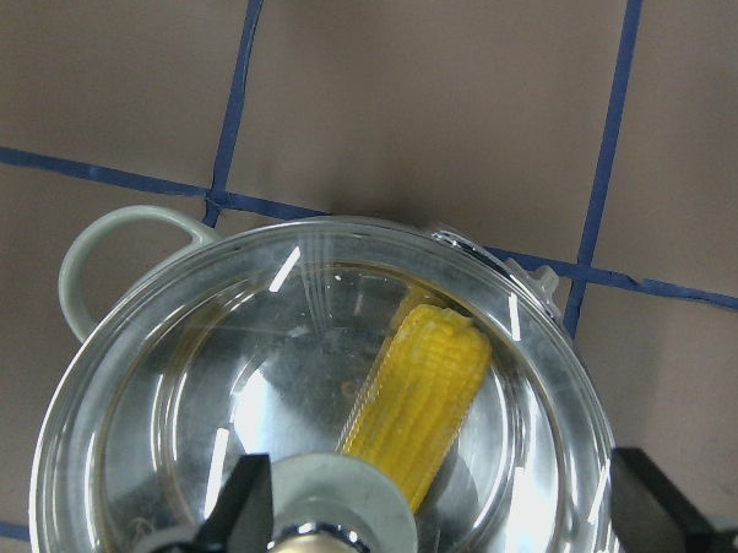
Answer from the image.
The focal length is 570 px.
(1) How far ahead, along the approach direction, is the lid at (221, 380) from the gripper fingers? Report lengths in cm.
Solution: 16.0
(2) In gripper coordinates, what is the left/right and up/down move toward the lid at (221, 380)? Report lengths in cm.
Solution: left: 11.2 / down: 2.7
